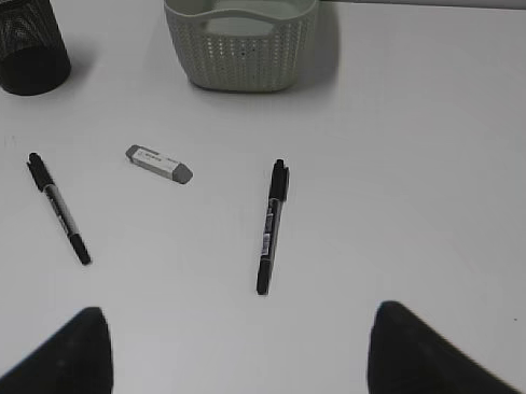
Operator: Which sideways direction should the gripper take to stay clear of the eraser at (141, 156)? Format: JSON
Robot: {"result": "right"}
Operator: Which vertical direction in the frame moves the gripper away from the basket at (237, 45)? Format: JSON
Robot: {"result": "down"}
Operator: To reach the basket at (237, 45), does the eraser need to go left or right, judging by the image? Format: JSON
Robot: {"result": "right"}
